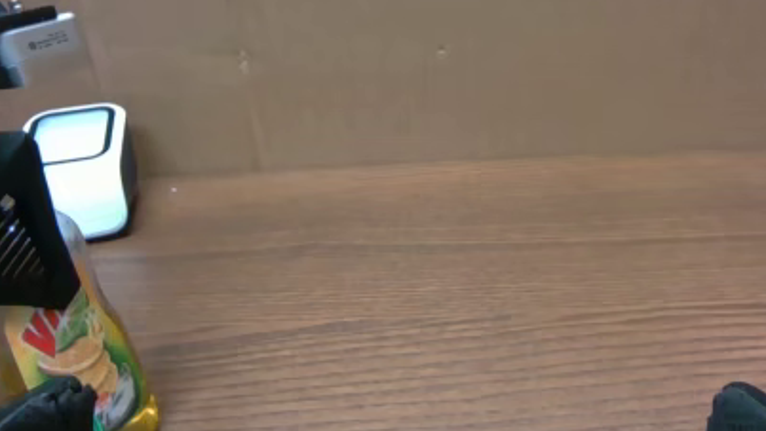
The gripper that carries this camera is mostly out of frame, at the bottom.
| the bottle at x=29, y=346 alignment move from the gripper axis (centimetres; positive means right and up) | [-16.5, -9.9] |
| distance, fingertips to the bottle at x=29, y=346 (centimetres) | 23.5 |
